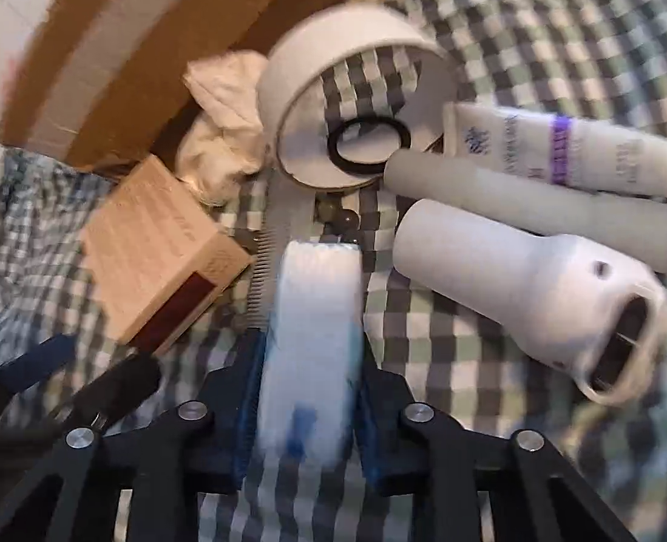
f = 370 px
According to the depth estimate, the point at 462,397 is 11.9 centimetres from the camera.
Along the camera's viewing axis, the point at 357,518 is 11.4 centimetres out.
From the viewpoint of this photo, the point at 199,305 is 17.1 centimetres away.
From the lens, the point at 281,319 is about 10.3 centimetres away.
